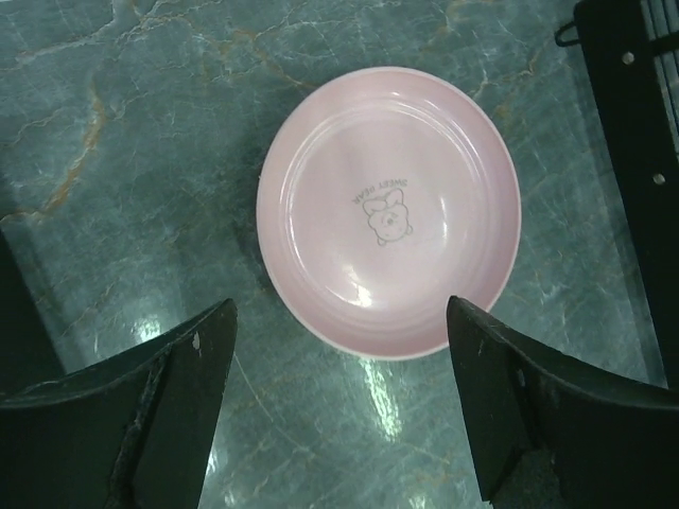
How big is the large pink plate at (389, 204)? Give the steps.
True span ≈ 19.6 cm
Edge pixels: (388, 68), (388, 357)
Span in pixels = 357 - 68 = 289 px
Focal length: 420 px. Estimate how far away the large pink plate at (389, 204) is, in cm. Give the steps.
Depth = focal length * true span / span in pixels = 420 * 19.6 / 289 = 28.5 cm
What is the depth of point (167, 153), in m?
0.260
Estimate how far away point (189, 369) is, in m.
0.105
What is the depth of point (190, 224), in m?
0.267
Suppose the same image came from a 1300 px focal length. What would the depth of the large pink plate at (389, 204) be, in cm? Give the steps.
Depth = focal length * true span / span in pixels = 1300 * 19.6 / 289 = 88.2 cm
